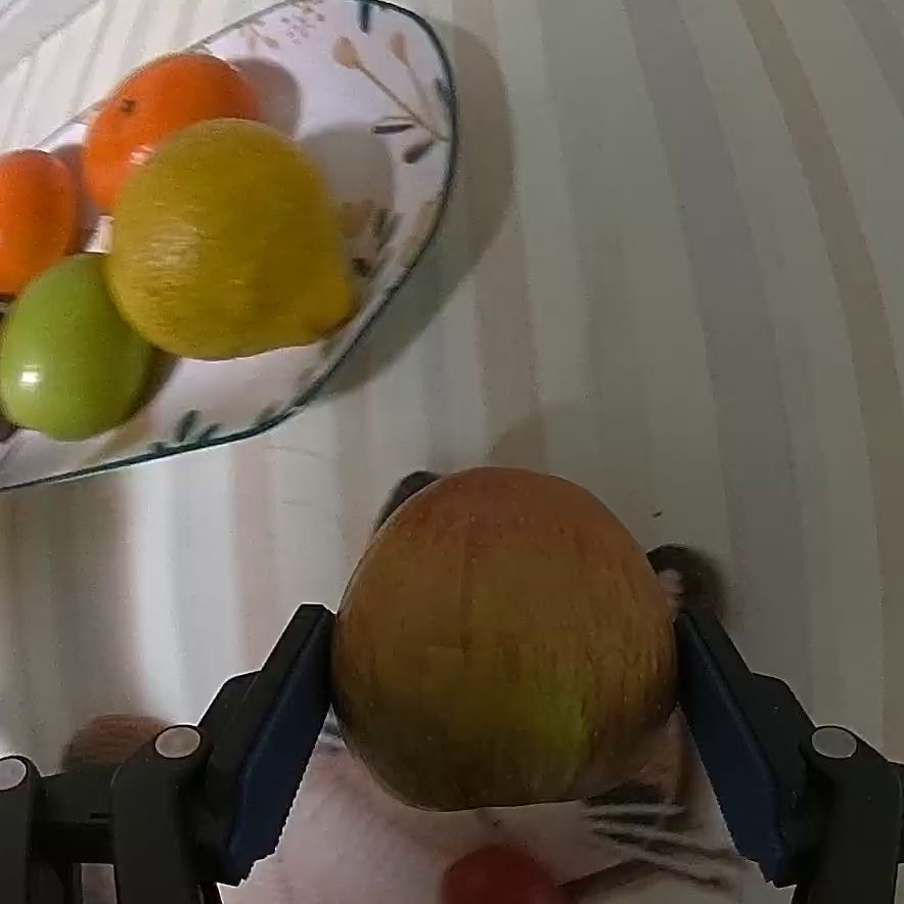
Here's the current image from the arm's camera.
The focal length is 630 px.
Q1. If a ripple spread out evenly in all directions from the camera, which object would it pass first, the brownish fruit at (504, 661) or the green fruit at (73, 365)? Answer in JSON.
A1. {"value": "the brownish fruit"}

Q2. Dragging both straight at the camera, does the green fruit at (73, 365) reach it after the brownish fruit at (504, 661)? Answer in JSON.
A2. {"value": "yes"}

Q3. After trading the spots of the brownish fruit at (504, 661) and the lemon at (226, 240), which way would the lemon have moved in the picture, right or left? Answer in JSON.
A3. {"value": "right"}

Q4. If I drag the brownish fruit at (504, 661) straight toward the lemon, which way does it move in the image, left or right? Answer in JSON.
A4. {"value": "left"}

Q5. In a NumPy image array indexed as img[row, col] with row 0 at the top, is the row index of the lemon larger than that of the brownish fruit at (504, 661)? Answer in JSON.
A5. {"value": "no"}

